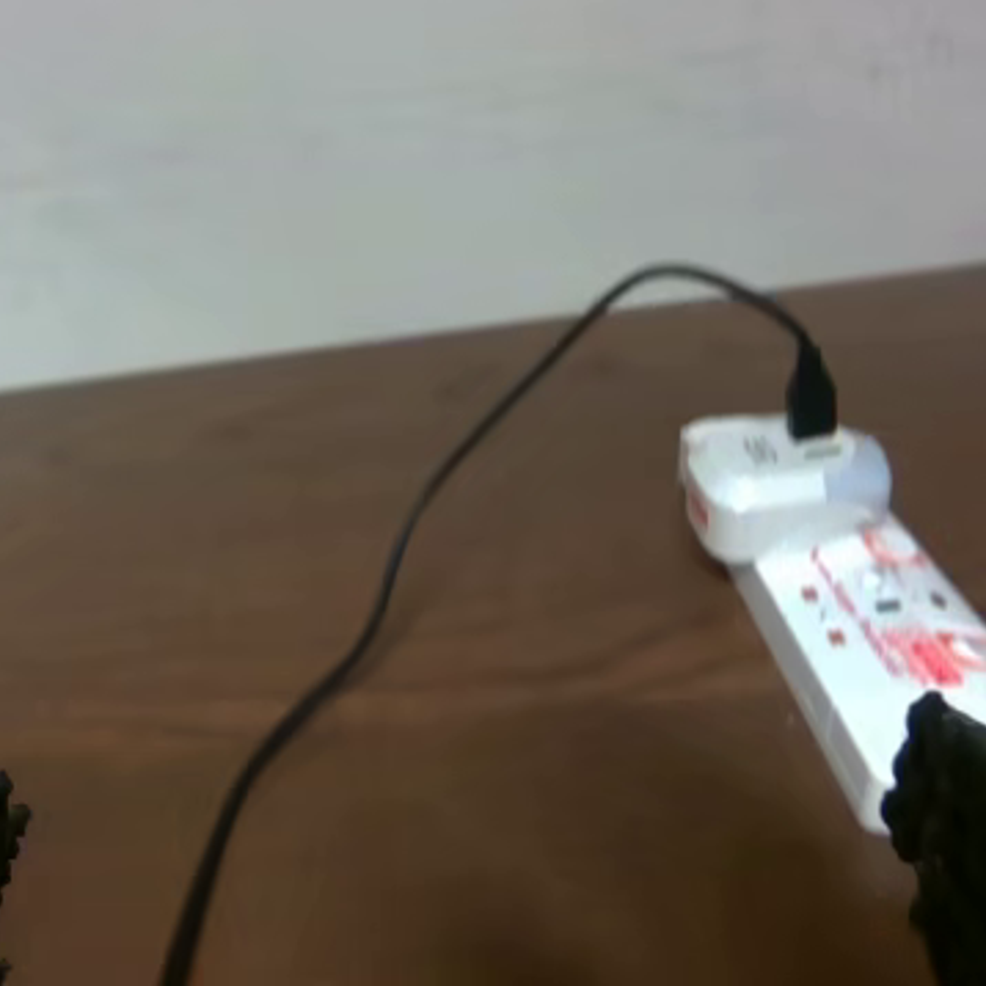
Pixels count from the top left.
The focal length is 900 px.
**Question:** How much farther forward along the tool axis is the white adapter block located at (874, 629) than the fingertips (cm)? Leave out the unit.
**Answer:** 17.6

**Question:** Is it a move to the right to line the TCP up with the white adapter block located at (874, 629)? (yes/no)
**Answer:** Yes.

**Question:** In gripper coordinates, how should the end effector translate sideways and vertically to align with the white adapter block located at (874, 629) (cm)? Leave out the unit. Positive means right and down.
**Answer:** 15.0, 9.3

